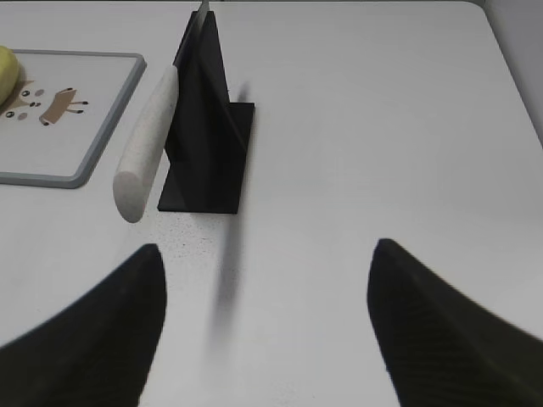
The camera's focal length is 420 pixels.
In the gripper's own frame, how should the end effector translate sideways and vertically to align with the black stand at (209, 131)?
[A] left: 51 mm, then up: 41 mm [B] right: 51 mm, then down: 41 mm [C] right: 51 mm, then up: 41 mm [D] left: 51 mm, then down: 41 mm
[D] left: 51 mm, then down: 41 mm
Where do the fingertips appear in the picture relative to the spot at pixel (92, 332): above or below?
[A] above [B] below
[A] above
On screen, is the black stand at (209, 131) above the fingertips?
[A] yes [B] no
[A] yes
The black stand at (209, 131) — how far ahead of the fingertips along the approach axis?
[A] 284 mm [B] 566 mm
[A] 284 mm
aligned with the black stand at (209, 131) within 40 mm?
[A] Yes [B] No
[B] No
